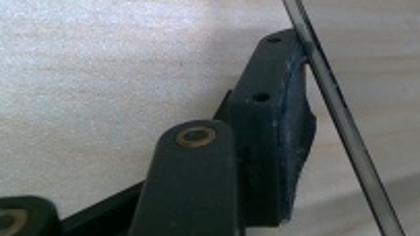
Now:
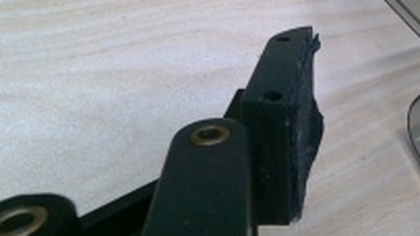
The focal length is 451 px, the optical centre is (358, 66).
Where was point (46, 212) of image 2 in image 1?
on the gripper
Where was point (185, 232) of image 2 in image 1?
on the gripper
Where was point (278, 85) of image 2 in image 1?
on the gripper
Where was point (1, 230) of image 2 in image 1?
on the gripper
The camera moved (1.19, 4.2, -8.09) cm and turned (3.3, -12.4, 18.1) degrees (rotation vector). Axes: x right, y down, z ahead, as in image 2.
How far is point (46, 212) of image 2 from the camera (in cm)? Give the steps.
In image 1: it moves with the camera, so can't triangulate
Depth ≈ 5.9 cm
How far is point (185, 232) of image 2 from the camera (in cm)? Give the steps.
In image 1: it moves with the camera, so can't triangulate
Depth ≈ 5.5 cm
